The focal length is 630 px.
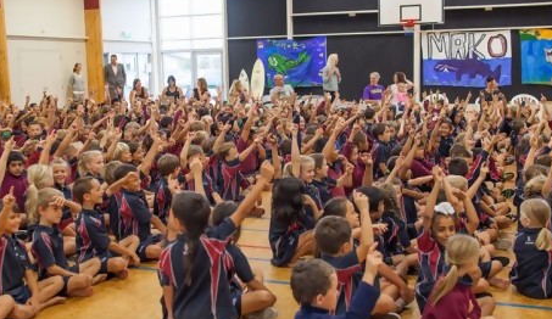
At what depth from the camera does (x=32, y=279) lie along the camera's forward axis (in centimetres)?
425

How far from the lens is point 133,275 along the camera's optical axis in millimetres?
5235

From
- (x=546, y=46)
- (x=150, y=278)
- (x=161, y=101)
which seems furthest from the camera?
(x=546, y=46)

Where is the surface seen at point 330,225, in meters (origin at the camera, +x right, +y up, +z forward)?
(0.28, -0.34, 3.24)

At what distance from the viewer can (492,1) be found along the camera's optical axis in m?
15.8

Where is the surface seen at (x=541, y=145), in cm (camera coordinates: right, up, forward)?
(329, 17, 784)

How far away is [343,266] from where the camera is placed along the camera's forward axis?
3234 mm

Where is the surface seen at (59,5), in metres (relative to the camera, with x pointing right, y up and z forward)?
(-5.70, 4.05, 16.53)

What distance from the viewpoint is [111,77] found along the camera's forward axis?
16.6 meters

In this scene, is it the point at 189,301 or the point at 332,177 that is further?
the point at 332,177

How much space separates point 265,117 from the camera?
10.1 m

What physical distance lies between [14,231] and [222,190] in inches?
128

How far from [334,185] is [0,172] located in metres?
3.05

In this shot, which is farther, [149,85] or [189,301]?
[149,85]

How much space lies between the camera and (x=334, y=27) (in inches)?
692

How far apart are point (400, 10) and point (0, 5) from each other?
9.42m

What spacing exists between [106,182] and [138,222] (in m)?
0.47

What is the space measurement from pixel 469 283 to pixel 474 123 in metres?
6.40

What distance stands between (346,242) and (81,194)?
2475 millimetres

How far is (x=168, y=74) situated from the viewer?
20728mm

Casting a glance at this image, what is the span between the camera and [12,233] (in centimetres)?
426

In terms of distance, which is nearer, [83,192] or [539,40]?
[83,192]

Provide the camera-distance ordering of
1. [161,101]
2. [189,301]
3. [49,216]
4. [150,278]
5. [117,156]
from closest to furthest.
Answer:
[189,301], [49,216], [150,278], [117,156], [161,101]
